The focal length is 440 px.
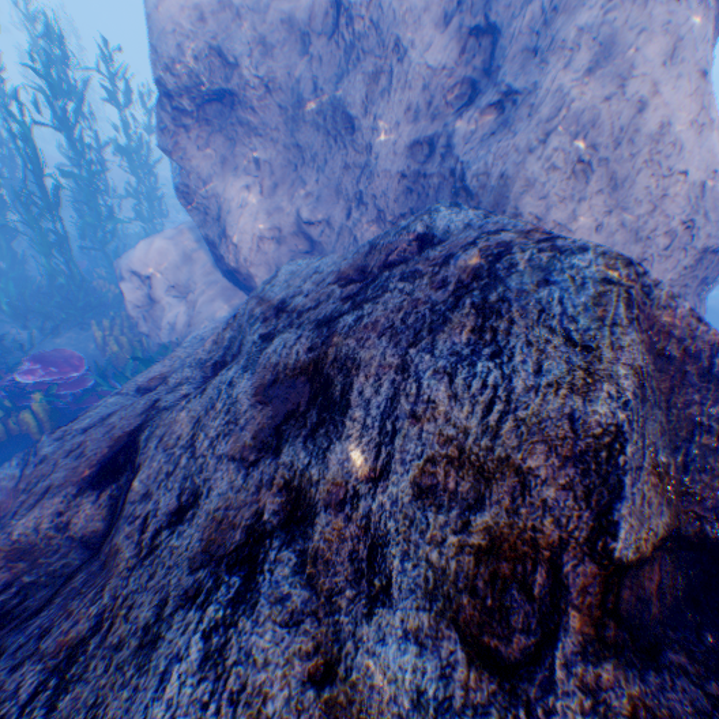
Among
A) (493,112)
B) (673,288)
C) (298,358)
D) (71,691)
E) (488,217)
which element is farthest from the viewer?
(493,112)

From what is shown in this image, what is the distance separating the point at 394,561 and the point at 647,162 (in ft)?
19.1

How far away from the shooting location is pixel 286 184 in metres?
8.49

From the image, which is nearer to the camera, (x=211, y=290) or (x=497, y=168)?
(x=497, y=168)

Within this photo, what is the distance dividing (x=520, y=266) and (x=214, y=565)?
2.39 metres

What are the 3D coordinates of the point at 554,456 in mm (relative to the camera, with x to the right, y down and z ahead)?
(894, 447, 1911)

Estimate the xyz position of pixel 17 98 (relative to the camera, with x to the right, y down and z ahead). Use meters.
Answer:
(-6.60, -5.02, 9.22)

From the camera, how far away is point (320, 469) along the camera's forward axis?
2.24m

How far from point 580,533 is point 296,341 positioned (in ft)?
7.28

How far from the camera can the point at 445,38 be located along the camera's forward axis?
6699mm

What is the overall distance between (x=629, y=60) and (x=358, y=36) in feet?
13.1

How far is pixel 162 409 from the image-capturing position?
3836 mm

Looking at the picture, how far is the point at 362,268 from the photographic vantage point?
418cm

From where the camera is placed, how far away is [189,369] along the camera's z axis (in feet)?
14.7

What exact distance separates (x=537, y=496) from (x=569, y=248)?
5.55ft

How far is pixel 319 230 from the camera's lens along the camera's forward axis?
8.13 meters

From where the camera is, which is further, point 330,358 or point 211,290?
point 211,290

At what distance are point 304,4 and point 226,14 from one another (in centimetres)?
132

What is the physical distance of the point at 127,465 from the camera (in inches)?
134

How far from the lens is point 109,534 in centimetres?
297

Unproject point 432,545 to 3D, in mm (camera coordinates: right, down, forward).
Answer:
(317, 805, 1817)

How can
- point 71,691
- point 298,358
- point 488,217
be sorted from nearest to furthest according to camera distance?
point 71,691
point 298,358
point 488,217

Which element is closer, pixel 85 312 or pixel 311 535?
pixel 311 535
